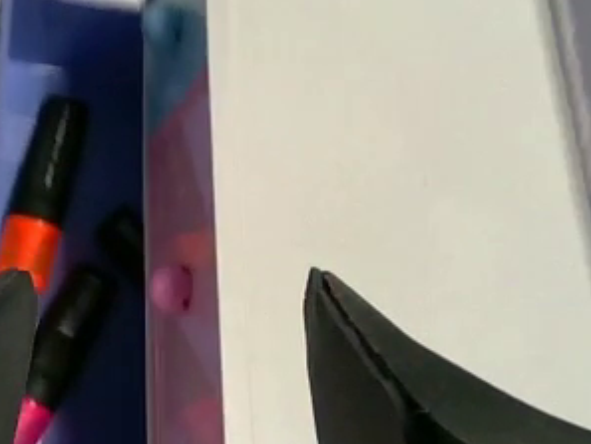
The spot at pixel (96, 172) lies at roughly 41.4 centimeters from the camera.
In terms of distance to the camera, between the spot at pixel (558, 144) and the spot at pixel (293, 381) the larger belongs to the spot at pixel (558, 144).
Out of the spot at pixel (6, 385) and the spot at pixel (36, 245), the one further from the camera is the spot at pixel (36, 245).
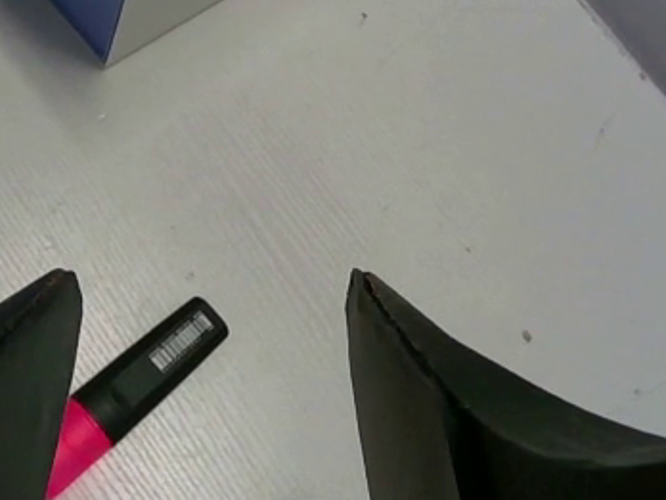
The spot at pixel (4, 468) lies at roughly 10.2 centimeters from the camera.
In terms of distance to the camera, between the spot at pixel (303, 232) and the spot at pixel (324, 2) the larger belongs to the spot at pixel (324, 2).
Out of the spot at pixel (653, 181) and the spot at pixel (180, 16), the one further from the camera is the spot at pixel (653, 181).
